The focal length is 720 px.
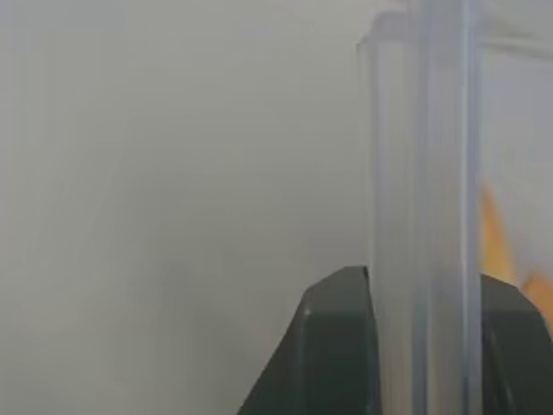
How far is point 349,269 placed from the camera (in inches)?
3.38

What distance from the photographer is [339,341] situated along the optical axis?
0.072 meters

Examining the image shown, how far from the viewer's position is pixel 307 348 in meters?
0.072

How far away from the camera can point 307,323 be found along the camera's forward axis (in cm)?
7.4

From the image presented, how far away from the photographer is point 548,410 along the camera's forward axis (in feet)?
0.211
